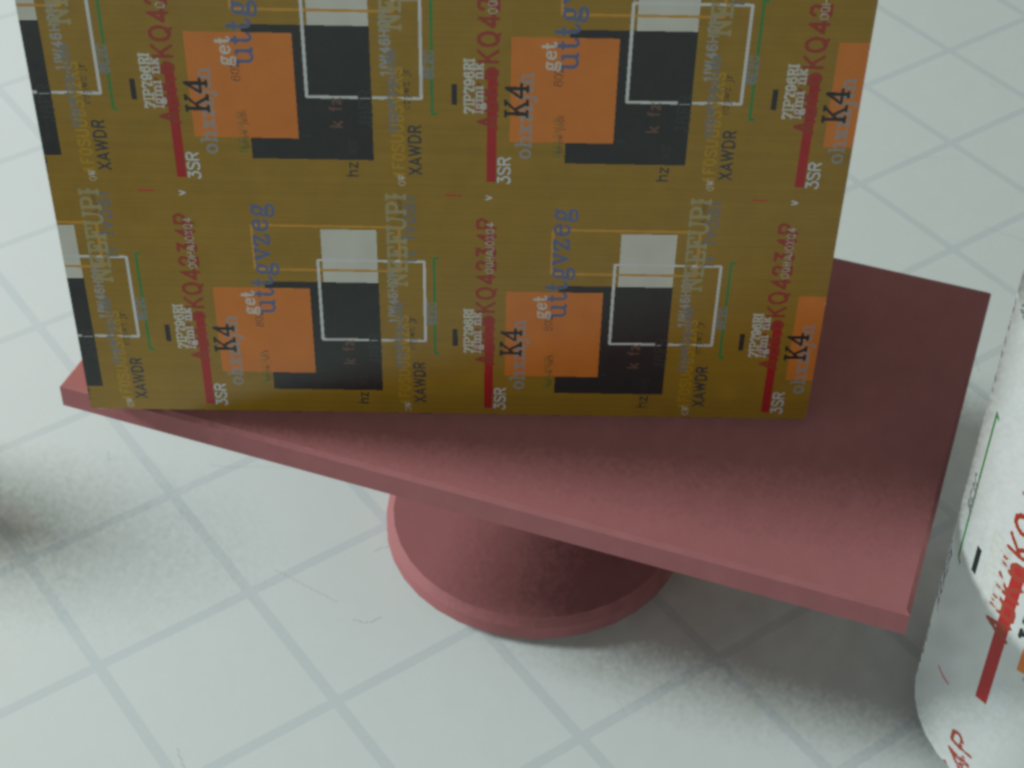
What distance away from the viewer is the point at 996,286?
1.899 ft

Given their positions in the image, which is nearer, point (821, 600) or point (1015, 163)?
point (821, 600)

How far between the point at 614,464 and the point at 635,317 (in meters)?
0.035

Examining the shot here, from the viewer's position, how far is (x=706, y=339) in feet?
1.351

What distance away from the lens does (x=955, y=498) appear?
1.669 ft

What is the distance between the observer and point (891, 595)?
1.277ft

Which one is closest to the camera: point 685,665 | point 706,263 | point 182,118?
point 182,118

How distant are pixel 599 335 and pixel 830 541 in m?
0.069

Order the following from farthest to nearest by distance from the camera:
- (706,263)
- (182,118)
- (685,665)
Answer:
(685,665)
(706,263)
(182,118)

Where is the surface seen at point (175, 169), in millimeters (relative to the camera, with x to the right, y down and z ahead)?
(-70, -45, 381)

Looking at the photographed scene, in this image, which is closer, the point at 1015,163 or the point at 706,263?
the point at 706,263

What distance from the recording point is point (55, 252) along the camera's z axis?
1.913 ft

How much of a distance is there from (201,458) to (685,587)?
5.57 inches

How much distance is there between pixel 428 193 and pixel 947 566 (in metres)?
0.149

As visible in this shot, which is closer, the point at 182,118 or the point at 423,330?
the point at 182,118

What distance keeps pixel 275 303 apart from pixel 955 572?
0.164m

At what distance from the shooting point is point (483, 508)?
411mm

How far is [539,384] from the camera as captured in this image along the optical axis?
0.421 metres

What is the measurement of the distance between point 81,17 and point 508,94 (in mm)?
85

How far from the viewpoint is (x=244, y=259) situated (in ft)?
1.302

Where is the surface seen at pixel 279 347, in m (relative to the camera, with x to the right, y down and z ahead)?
(-0.053, -0.008, 0.414)

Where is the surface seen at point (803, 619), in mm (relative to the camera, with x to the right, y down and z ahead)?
(76, 61, 475)

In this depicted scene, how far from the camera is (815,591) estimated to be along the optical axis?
0.391 metres
